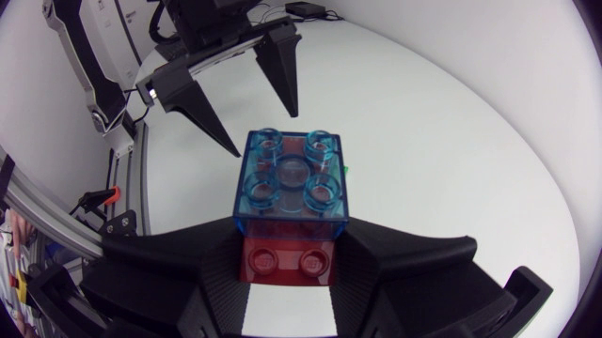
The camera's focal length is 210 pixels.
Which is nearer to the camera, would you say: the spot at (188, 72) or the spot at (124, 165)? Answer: The spot at (188, 72).
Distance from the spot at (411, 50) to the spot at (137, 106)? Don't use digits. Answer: Ninety-seven centimetres.
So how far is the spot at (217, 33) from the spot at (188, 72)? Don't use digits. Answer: Four centimetres.
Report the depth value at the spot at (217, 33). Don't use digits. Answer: Fourteen centimetres.
